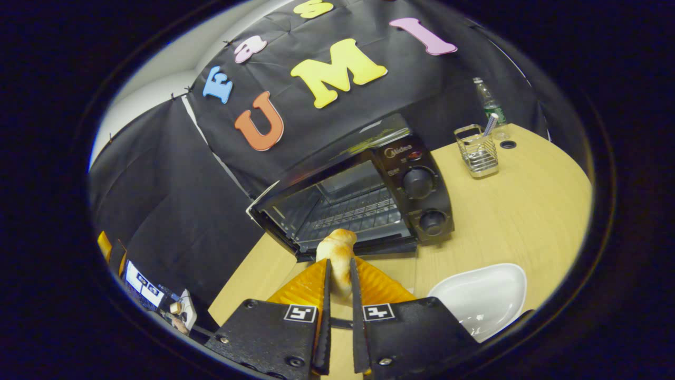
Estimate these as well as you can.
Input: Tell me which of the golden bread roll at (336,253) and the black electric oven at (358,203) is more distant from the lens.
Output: The black electric oven
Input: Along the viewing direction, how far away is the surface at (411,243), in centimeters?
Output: Approx. 24.4 centimeters
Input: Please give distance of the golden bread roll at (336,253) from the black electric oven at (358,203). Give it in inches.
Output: Approx. 10.1 inches
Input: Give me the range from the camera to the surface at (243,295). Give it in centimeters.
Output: Approx. 41.5 centimeters
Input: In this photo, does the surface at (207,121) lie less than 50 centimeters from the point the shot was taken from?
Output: No
